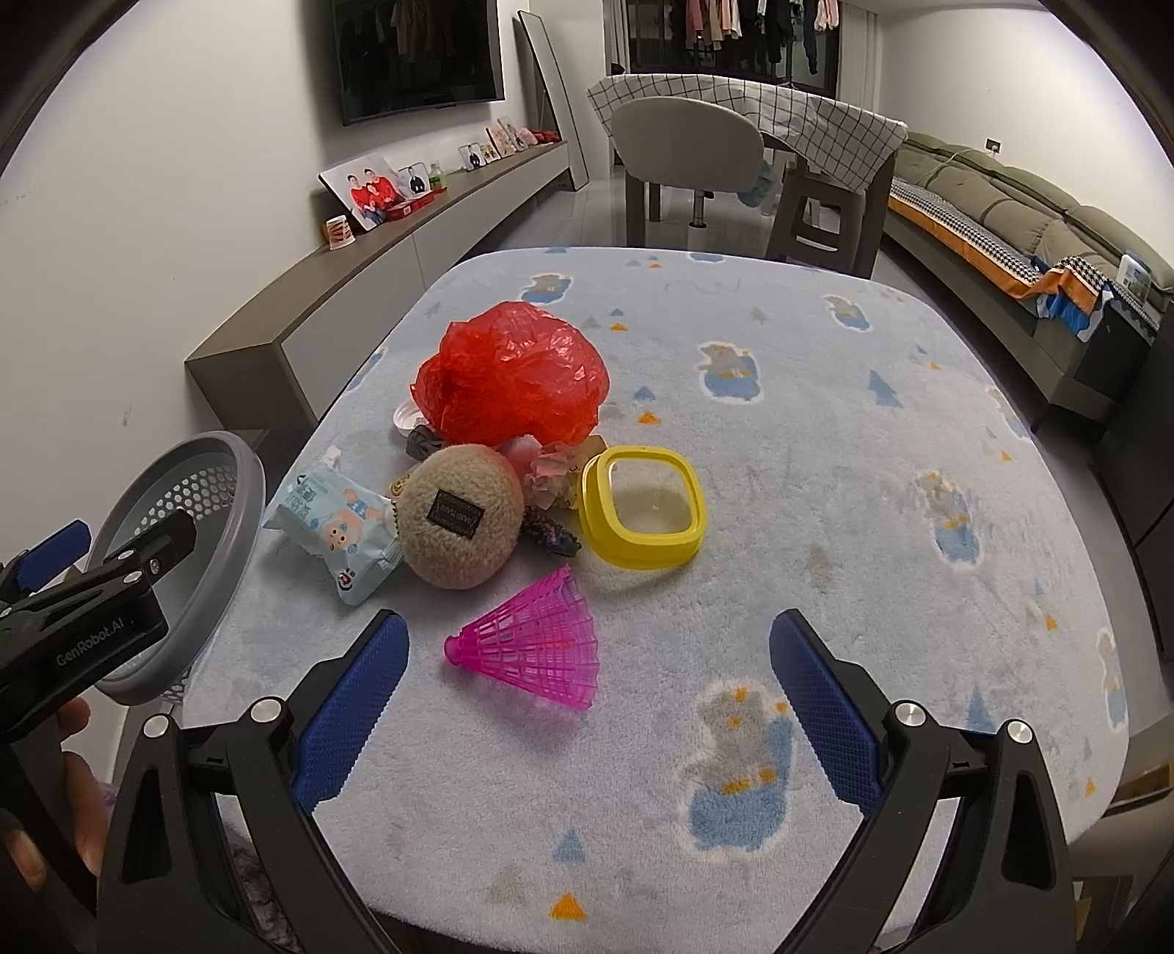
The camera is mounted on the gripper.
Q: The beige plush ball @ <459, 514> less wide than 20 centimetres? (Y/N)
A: Y
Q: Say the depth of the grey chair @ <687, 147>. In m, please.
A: 0.742 metres
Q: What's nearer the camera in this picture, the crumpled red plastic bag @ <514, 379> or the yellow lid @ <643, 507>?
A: the crumpled red plastic bag
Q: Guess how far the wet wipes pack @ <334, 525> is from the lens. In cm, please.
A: 22.1 centimetres
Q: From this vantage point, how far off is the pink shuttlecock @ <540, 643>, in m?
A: 0.205 metres
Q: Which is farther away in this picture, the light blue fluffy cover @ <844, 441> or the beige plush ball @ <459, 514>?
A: the light blue fluffy cover
